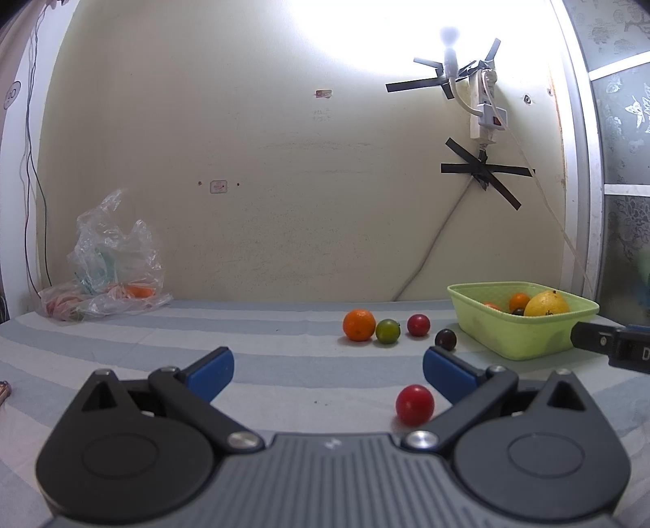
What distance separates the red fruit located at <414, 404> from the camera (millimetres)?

186

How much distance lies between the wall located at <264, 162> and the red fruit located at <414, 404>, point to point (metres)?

0.460

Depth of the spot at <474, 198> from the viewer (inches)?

20.4

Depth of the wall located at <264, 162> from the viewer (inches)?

19.5

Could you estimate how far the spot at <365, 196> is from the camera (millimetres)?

514

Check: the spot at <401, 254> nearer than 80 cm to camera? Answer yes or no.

Yes

